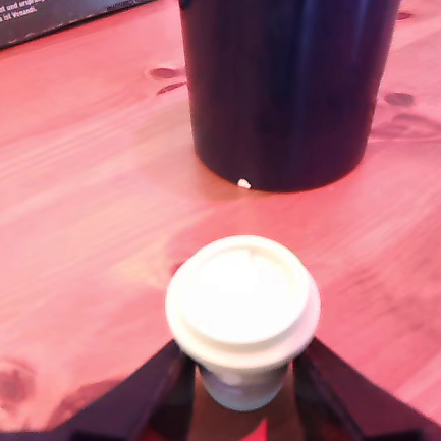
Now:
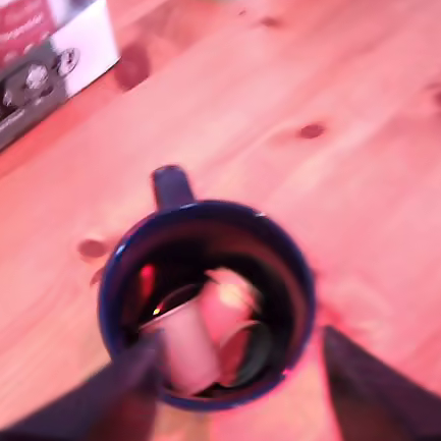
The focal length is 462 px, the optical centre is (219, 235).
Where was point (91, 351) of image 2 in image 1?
[149, 134]
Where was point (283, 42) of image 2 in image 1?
out of view
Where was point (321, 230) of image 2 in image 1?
[411, 69]
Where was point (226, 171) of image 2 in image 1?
hidden
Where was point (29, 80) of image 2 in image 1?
out of view
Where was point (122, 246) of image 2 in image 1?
out of view
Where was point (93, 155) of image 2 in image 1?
[175, 24]
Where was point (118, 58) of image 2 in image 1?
out of view
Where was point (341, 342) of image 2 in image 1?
on the gripper
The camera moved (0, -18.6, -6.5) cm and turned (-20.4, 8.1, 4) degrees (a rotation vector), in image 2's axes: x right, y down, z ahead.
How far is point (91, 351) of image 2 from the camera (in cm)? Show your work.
Same point in image 1: (149, 134)
Lens distortion: small
Without the rotation = (149, 134) rotated by (20.4, -8.1, -4) degrees = (47, -61)
Parallax in y = -61 − 351 = -412 px
Pixels from centre = -61 − 235 = -296 px
Depth = (focal length × move down − pixels from centre × move ahead) / parallax = (462 × (-18.6) − (-296) × (-6.5)) / (-412) = (-8593.2 − 1924) / (-412) = -10517.2 / (-412) = 25.5 cm
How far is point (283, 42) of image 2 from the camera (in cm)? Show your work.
Same point in image 1: out of view, so can't triangulate
Depth by eye ≈ 34.7 cm
